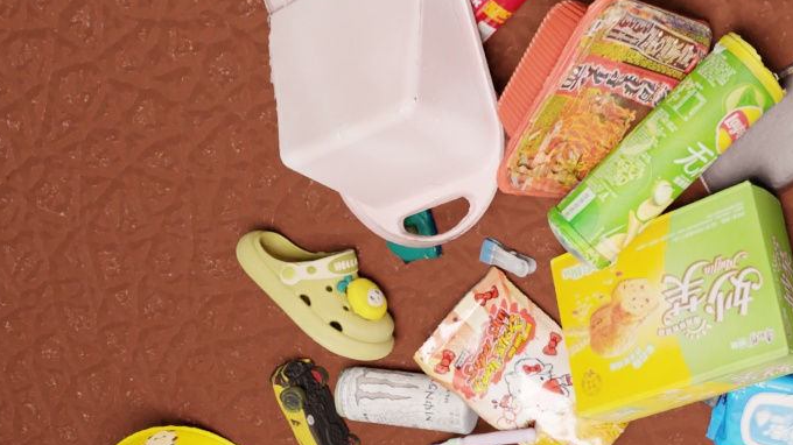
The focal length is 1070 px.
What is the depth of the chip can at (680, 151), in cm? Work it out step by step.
Opposite edges: (567, 251), (761, 58)
Physical size across the view ≈ 23.2 cm
Size in the image = √((761 − 567)² + (251 − 58)²) = 274 px
Depth = focal length × physical size / size in the image = 1070 × 23.2 / 274 = 90.6 cm
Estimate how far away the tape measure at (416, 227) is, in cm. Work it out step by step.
Opposite edges: (387, 246), (438, 230)
Physical size across the view ≈ 5.3 cm
Size in the image = √((438 − 387)² + (246 − 230)²) = 53 px
Depth = focal length × physical size / size in the image = 1070 × 5.3 / 53 = 107.0 cm
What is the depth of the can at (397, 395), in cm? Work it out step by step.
Opposite edges: (334, 396), (477, 414)
Physical size across the view ≈ 15.2 cm
Size in the image = √((477 − 334)² + (414 − 396)²) = 144 px
Depth = focal length × physical size / size in the image = 1070 × 15.2 / 144 = 112.9 cm
